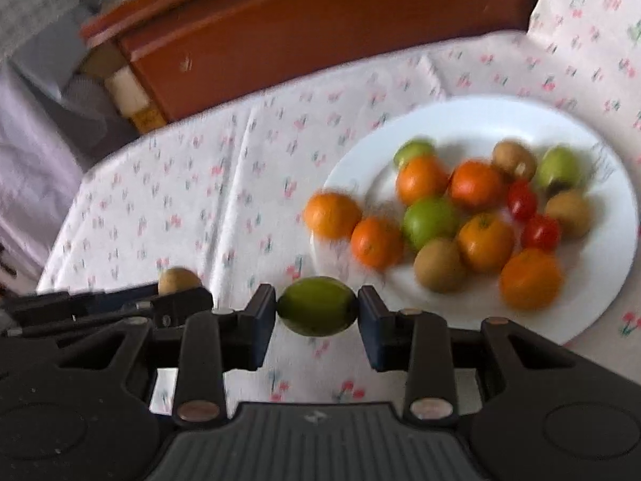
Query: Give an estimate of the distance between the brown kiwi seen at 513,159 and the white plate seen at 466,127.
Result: 6.6 cm
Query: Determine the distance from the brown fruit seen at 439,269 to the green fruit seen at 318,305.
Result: 8.2 cm
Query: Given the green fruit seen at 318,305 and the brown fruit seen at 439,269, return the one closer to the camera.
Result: The green fruit
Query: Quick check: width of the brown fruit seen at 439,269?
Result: 2.5 cm
